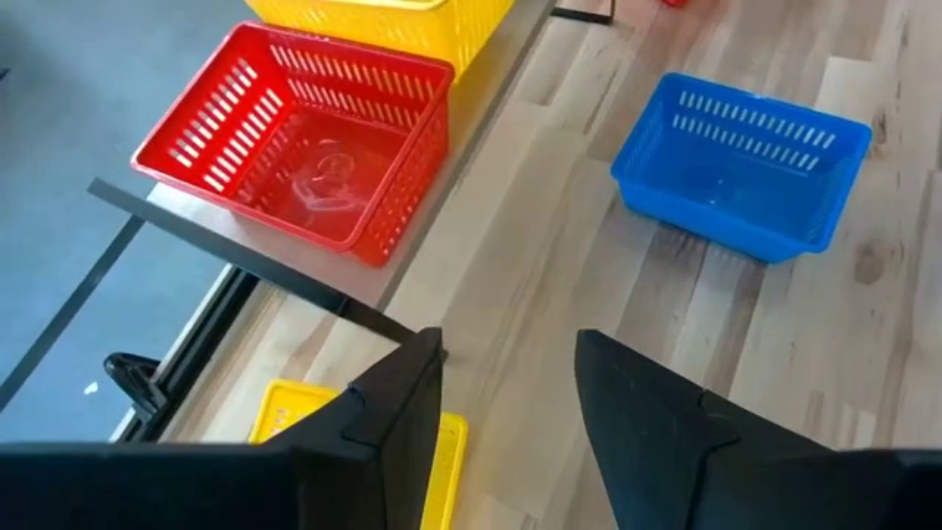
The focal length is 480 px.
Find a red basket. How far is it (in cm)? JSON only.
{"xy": [299, 137], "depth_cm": 31.7}
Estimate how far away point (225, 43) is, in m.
0.285
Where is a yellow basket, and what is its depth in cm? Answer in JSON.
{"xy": [292, 398], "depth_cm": 36.0}
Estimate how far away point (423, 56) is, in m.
0.265
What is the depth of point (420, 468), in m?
0.080
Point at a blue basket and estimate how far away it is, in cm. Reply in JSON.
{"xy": [738, 164], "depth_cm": 41.3}
